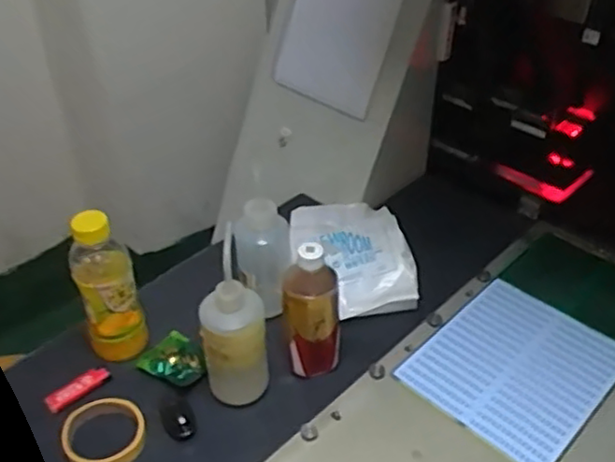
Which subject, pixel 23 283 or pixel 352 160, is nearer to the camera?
pixel 352 160

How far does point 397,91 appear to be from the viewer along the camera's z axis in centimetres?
104.0

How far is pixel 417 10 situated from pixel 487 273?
404 millimetres

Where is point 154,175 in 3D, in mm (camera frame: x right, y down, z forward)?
(-420, -153, 1808)

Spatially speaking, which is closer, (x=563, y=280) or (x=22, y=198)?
(x=563, y=280)

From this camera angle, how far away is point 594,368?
822 millimetres

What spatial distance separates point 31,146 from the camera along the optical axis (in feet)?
5.604

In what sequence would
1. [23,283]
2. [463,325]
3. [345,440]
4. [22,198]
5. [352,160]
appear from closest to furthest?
1. [345,440]
2. [463,325]
3. [352,160]
4. [22,198]
5. [23,283]

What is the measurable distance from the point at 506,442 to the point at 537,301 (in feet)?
0.810

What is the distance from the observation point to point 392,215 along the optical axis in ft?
3.460

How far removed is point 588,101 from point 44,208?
1.412 metres

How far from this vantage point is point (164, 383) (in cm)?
81.9

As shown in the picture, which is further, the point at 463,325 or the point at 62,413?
the point at 463,325

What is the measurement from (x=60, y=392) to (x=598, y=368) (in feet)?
2.193

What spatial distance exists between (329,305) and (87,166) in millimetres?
1220

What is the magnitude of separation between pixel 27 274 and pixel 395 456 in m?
1.606

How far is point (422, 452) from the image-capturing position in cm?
73.0

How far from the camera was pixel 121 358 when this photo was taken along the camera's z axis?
858mm

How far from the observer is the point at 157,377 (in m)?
0.822

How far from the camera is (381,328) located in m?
0.899

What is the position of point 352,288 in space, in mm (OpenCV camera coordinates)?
(62, 79, 902)

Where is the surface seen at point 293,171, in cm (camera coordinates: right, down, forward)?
(-2.5, -10.9, 120.6)

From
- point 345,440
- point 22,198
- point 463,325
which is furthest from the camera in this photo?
point 22,198
